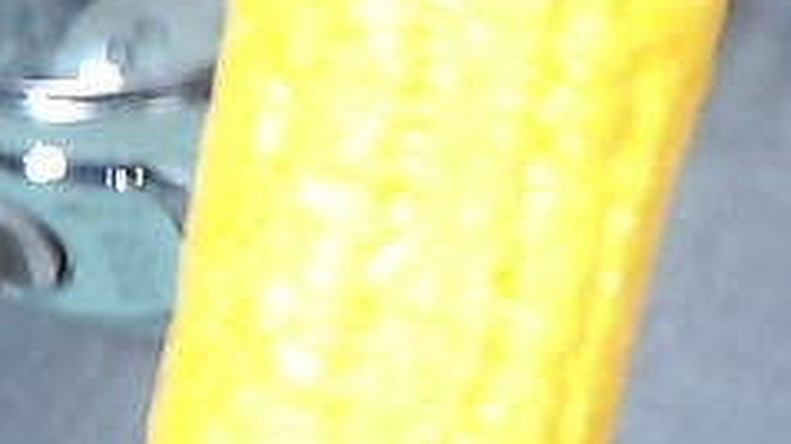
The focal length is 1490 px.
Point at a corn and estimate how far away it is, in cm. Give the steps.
Location: (435, 236)
Endpoints: (188, 244), (633, 330)
Size in pixels = √((633 - 188)² + (330 - 244)²) = 453 px
Actual size ≈ 3.4 cm
Distance = focal length · actual size / size in pixels = 1490 · 3.4 / 453 = 11.2 cm
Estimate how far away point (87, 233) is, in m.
0.40
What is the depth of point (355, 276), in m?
0.11
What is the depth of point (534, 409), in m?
0.11
